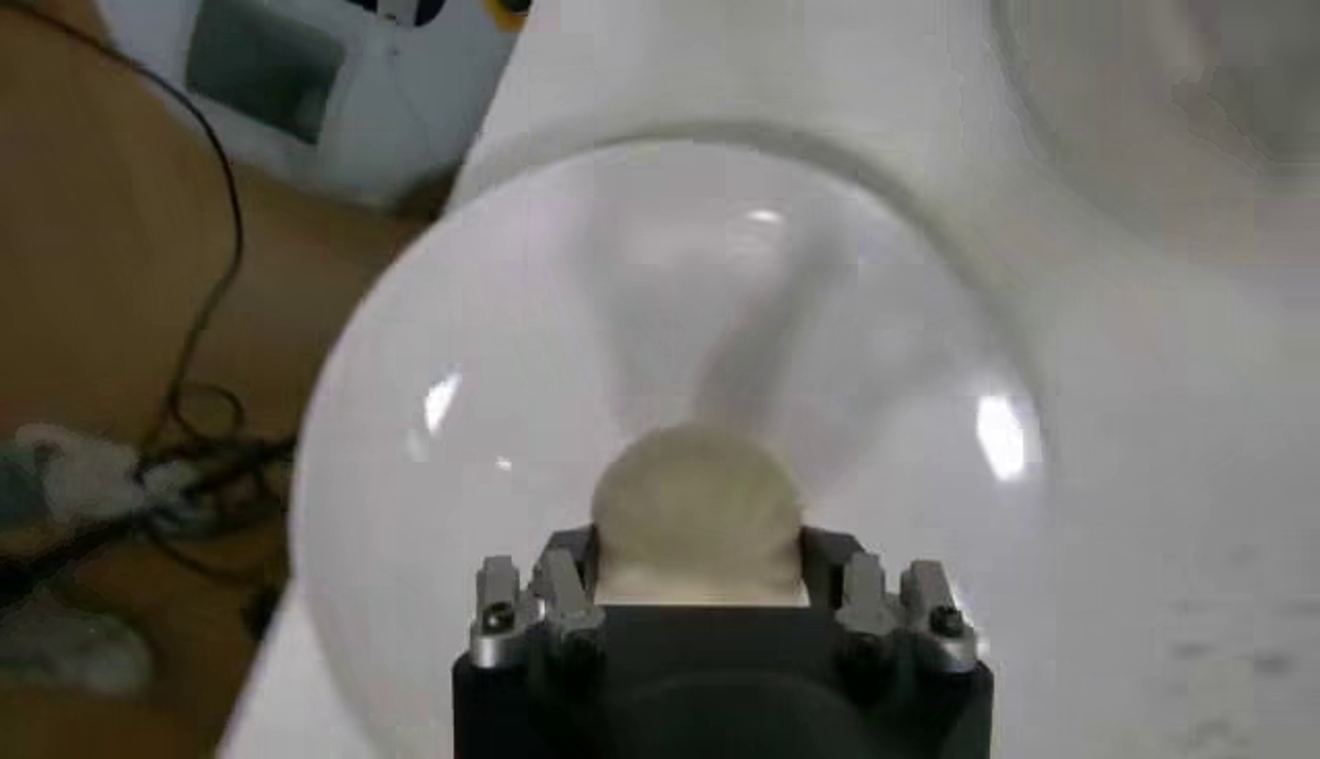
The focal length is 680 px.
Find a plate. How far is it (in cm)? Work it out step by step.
Pixel: (675, 283)
Opposite edges: (296, 488), (1014, 369)
Span in pixels = sqrt((1014 - 296)**2 + (488 - 369)**2) = 728 px
Real span ~ 30.3 cm
Distance = focal length * real span / span in pixels = 680 * 30.3 / 728 = 28.3 cm
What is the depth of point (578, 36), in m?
0.292
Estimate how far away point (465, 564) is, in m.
0.304
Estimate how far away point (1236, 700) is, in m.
0.331
